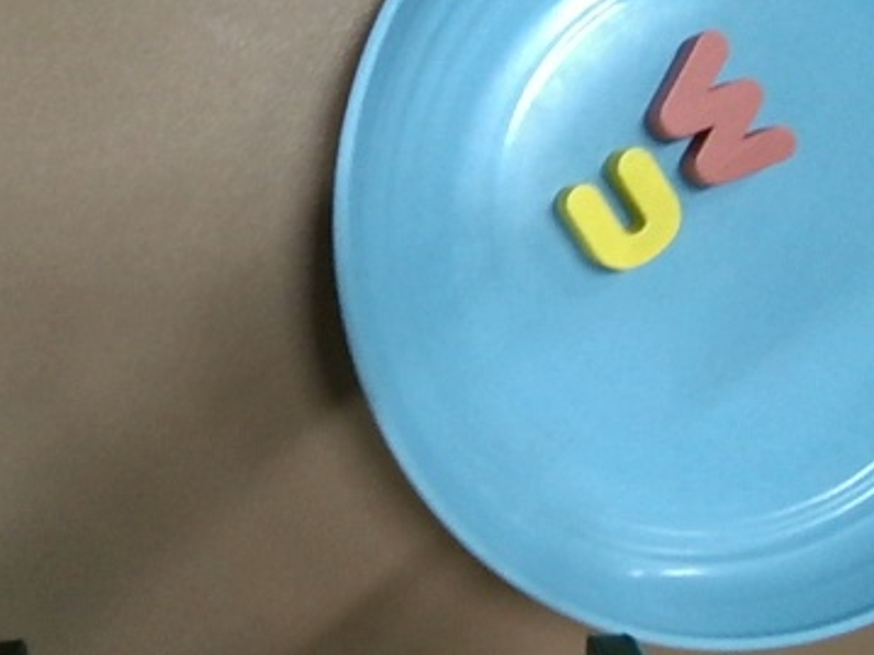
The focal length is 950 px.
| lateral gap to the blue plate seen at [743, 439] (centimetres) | 10.3 right |
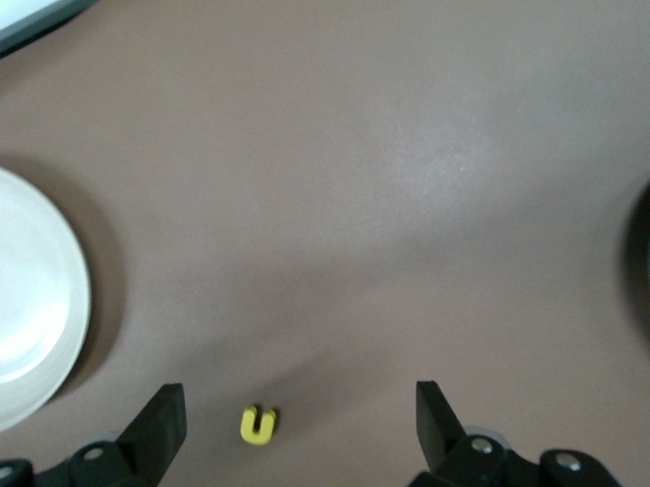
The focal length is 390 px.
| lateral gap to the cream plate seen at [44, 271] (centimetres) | 20.1 left |
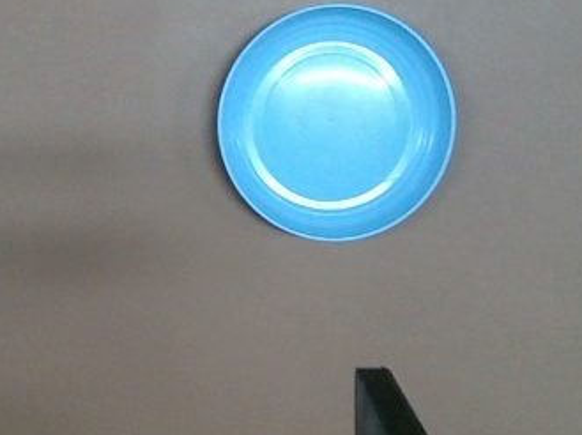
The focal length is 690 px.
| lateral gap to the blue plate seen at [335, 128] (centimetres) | 13.0 right |
